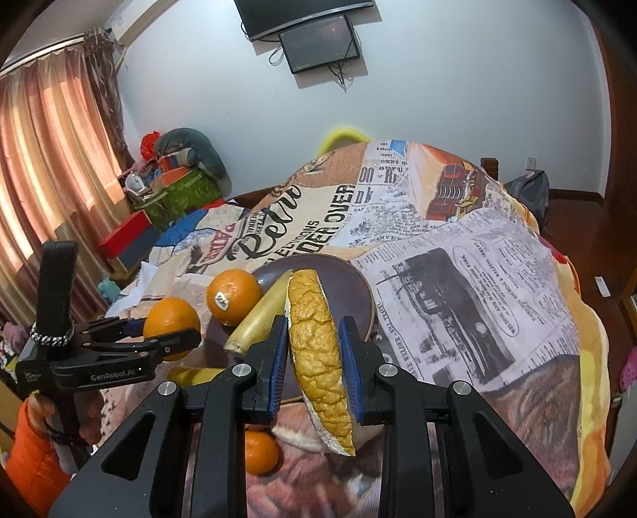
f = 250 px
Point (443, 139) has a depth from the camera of 1.162 m.
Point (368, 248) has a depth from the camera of 0.333 m.
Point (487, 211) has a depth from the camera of 0.324 m.
